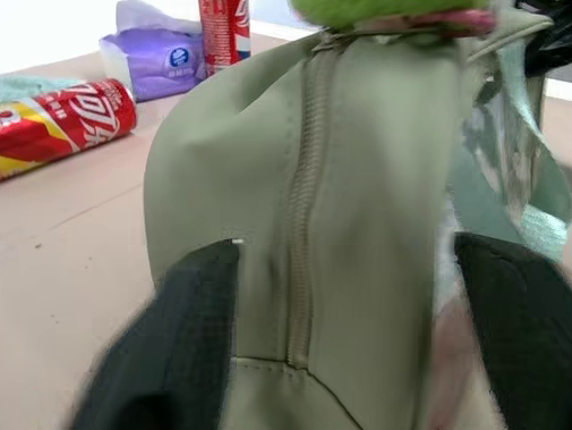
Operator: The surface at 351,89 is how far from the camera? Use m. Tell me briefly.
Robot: That's 0.113 meters.
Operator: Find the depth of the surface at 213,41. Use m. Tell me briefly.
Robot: 0.505 meters or so.
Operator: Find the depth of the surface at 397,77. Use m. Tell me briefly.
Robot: I'd estimate 0.112 meters.
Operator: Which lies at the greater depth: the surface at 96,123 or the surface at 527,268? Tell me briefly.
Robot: The surface at 96,123, I'd say.
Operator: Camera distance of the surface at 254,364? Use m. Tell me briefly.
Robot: It's about 0.132 meters away.
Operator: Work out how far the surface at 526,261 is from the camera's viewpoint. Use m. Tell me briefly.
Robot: Roughly 0.080 meters.
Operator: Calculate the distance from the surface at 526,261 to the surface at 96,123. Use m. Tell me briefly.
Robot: They're about 0.405 meters apart.
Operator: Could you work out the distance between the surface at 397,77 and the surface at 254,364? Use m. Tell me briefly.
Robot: Approximately 0.090 meters.
